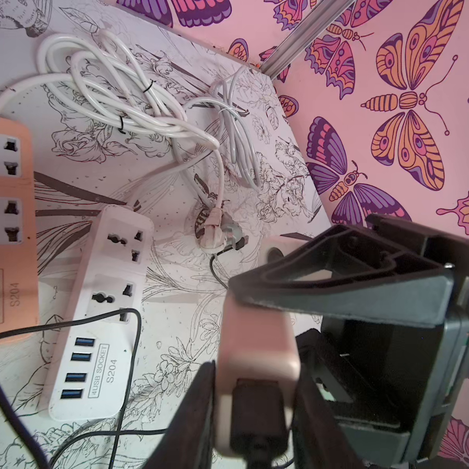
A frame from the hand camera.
Is the white power strip at (88, 373) beyond where the jaws end up after a 3 inches advance along their pointing direction?
Answer:
No.
Where is the white power strip at (88, 373) left-right relative to the gripper fingers, and how far?
Answer:
Left 4.7 inches.
